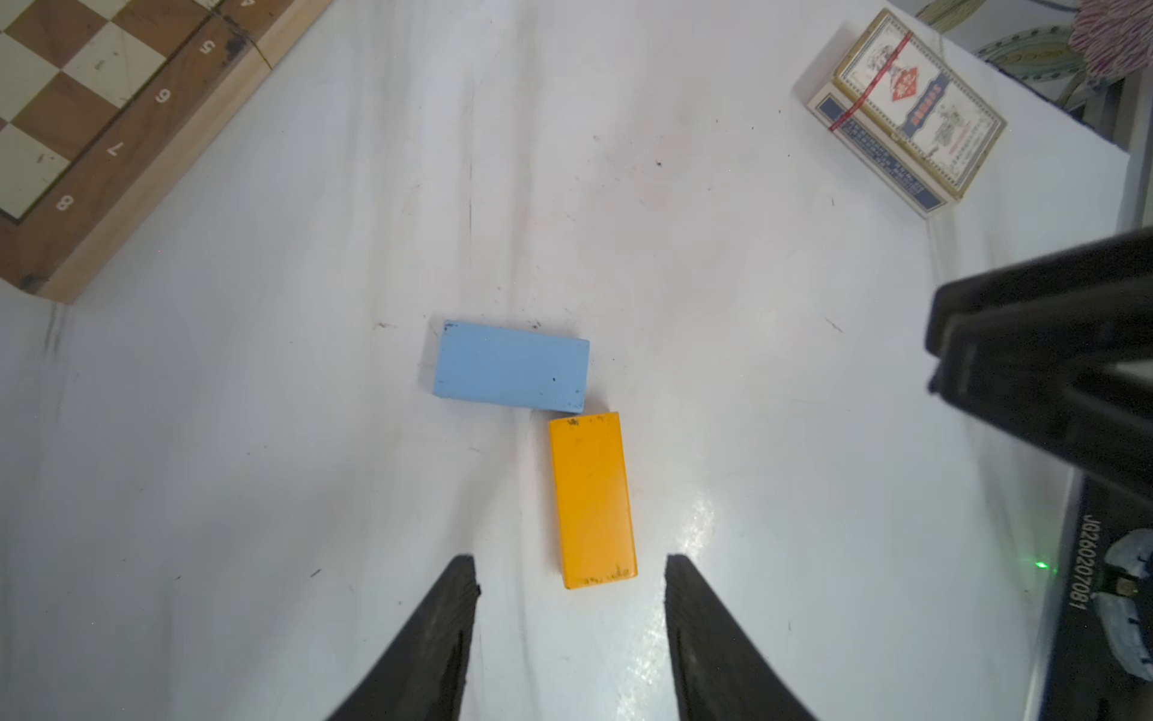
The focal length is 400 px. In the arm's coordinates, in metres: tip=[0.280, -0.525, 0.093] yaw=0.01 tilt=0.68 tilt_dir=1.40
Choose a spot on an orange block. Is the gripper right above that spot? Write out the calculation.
Orange block: at (591, 500)
Where the gripper would land: (546, 518)
Offset right in the image ≈ 0.017 m
Offset up in the image ≈ 0.008 m
Image right, in the arm's axes = (cos(yaw), sin(yaw)) = (cos(0.01), sin(0.01)) = (1.000, 0.010)
Image up, in the arm's axes = (-sin(yaw), cos(yaw)) = (-0.010, 1.000)
Move = offset right × image right + offset up × image up = 0.017 × (1.000, 0.010) + 0.008 × (-0.010, 1.000) = (0.017, 0.008) m
New position = tip + move = (0.280, -0.525) + (0.017, 0.008) = (0.297, -0.517) m
Distance to move = √(0.017² + 0.008²) = 0.019 m
Lined up (within 0.02 m)? 0.019 < 0.02, so yes
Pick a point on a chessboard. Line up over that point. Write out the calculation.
Chessboard: at (92, 125)
Where the gripper would land: (546, 518)
Offset right in the image ≈ -0.173 m
Offset up in the image ≈ 0.139 m
Image right, in the arm's axes = (cos(yaw), sin(yaw)) = (cos(0.01), sin(0.01)) = (1.000, 0.010)
Image up, in the arm's axes = (-sin(yaw), cos(yaw)) = (-0.010, 1.000)
Move = offset right × image right + offset up × image up = -0.173 × (1.000, 0.010) + 0.139 × (-0.010, 1.000) = (-0.174, 0.137) m
New position = tip + move = (0.280, -0.525) + (-0.174, 0.137) = (0.106, -0.388) m
Distance to move = √((-0.174)² + 0.137²) = 0.221 m
Lined up already (within 0.02 m)? 0.221 ≥ 0.02, so no
